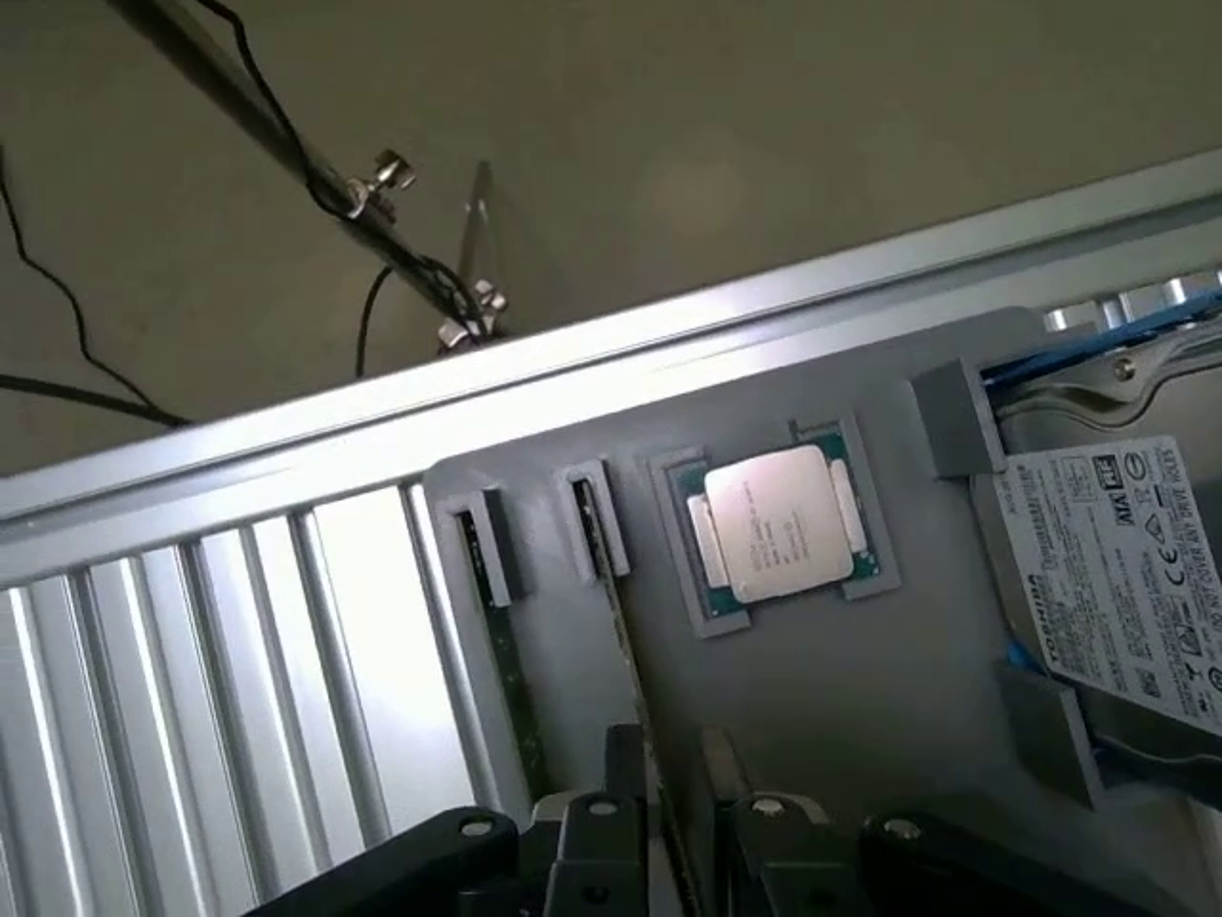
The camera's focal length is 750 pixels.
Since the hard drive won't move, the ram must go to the right in the image to meet it.
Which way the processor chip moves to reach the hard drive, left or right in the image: right.
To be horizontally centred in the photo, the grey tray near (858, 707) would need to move left.
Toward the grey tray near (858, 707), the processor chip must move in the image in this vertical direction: down.
